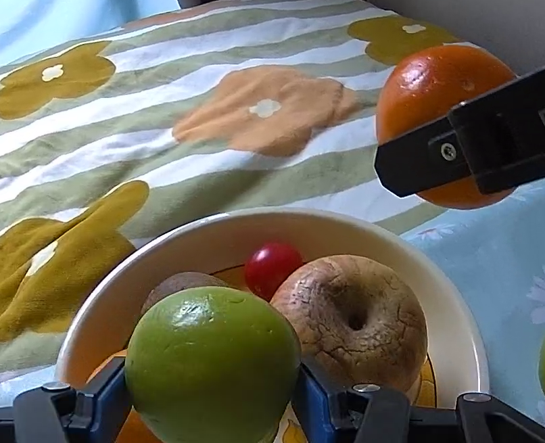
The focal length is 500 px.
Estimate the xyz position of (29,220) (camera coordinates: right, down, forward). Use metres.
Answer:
(-0.336, -0.005, 0.644)

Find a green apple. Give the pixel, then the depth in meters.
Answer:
(210,377), 0.118 meters

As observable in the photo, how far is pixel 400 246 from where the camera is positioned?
0.864 ft

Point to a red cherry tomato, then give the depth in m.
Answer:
(270, 267), 0.267 m

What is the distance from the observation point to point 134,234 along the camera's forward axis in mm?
573

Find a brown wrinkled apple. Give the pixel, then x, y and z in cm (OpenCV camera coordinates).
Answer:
(356, 317), at (3.4, 3.8, 20.0)

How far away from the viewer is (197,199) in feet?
2.011

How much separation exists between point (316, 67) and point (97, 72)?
0.421 meters

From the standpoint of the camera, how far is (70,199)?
666mm

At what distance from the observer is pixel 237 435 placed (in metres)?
0.122

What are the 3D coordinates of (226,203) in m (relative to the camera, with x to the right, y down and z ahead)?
(-0.056, -0.023, 0.624)

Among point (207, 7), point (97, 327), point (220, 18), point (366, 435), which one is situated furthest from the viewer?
point (207, 7)

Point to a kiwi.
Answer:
(178, 285)

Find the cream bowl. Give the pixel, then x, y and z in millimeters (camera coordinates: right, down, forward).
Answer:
[468, 327], at (93, 48, 222)

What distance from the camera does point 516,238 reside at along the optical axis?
31.0 centimetres

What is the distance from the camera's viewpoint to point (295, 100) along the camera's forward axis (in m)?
0.788

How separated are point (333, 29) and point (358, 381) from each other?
96.9 centimetres

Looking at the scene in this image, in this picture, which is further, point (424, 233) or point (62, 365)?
point (424, 233)

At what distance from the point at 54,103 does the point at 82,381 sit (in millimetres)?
772

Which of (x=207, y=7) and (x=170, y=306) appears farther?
(x=207, y=7)

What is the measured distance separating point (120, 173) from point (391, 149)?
610 millimetres

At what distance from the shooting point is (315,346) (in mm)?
186
